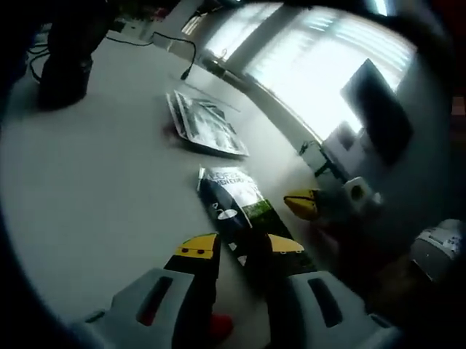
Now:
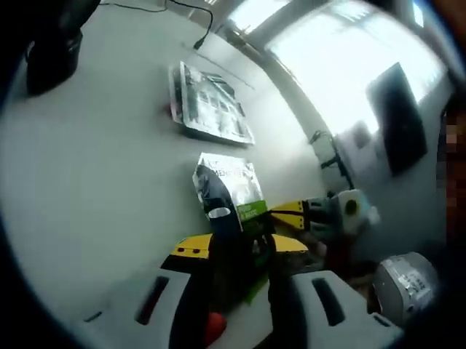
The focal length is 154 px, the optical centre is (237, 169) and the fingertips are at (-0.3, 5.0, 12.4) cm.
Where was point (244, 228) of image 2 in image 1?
[252, 224]
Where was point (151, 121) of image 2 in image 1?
[156, 139]
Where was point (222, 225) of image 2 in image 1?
[230, 224]
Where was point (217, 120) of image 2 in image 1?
[214, 137]
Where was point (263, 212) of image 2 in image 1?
[267, 210]
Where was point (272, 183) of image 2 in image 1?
[271, 188]
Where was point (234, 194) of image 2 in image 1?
[237, 198]
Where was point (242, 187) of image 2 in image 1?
[244, 192]
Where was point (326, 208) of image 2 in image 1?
[333, 195]
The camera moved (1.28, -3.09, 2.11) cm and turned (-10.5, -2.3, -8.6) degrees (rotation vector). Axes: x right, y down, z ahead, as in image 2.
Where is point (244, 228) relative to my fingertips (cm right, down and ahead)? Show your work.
Same point in image 1: (252, 224)
Lens distortion: small
Corrected for the turn = (252, 224) rotated by (10.5, 2.3, 8.6) degrees = (251, 196)
Shift in y = 196 - 228 = -32 px
Pixels from centre = 196 - 169 = 27 px
Depth = (focal length · move down - pixels from centre · move ahead) / shift = (154 · (-3.09) - 27 · 2.11) / (-32) = (-475.86 - 56.97) / (-32) = -532.83 / (-32) = 16.7 cm
Right of the camera ≈ 0.7 cm
Down from the camera ≈ 6.8 cm
From the fingertips = (right, down, depth) - fingertips = (0.7, 6.8, 16.7) - (-0.3, 5.0, 12.4) = (1.0, 1.8, 4.3) cm
Between the fingers? no
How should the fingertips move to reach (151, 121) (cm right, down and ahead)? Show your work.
Same point in image 1: (156, 139)
Lens distortion: too large to triangulate
Depth by eye ≈ 15.0 cm
Right of the camera ≈ -9.9 cm
Down from the camera ≈ -5.5 cm
From the fingertips = (right, down, depth) - fingertips = (-9.9, -5.5, 15.0) - (-0.3, 5.0, 12.4) = (-9.6, -10.5, 2.6) cm
Between the fingers? no
